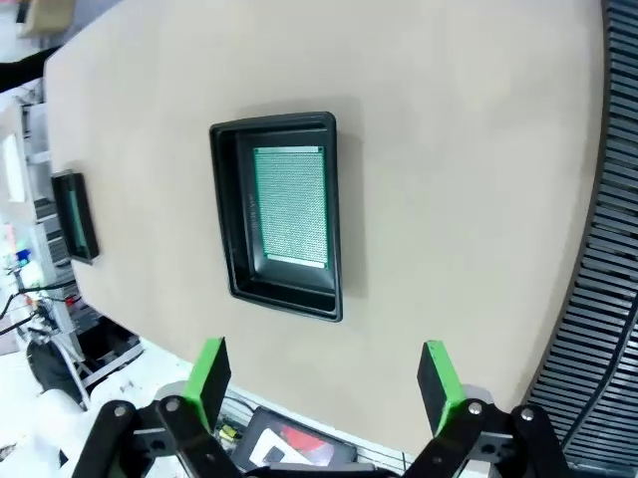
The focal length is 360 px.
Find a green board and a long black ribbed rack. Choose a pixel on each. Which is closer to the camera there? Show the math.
Green board: at (289, 171), depth: about 33.6 cm
Long black ribbed rack: at (585, 383), depth: about 23.2 cm
Compare the depths: 23.2 < 33.6
Answer: long black ribbed rack
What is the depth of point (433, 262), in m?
0.297
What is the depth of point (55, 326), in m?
1.533
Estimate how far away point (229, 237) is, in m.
0.367
